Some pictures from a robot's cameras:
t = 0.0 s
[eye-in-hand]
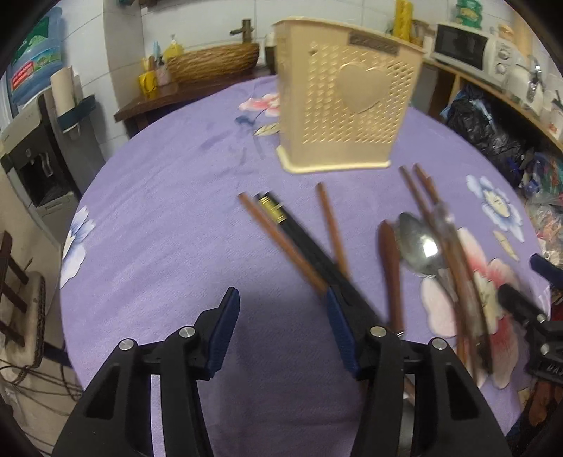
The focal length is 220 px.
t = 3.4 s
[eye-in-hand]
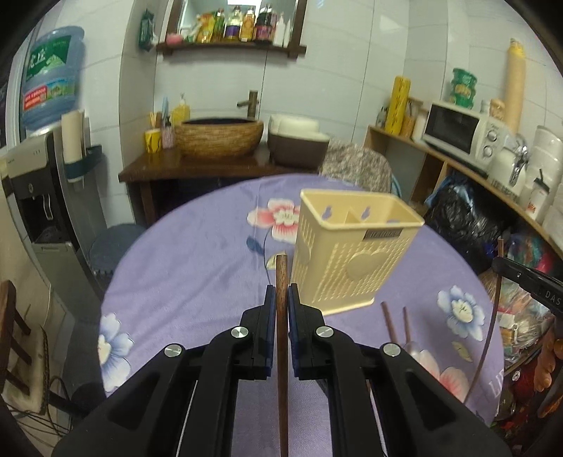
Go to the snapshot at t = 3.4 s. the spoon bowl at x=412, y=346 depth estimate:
24 centimeters.
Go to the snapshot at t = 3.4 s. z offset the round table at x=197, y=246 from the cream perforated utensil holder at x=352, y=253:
15 centimeters.
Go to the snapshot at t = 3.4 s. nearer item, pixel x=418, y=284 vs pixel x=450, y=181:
Pixel x=418, y=284.
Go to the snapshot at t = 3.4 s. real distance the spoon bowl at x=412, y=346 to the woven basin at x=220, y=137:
79 centimeters.
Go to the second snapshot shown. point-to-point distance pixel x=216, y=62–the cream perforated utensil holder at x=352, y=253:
116 centimeters.
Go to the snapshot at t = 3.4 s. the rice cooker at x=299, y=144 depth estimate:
71 centimeters.
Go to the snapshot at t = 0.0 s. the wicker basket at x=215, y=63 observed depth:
54 centimeters.
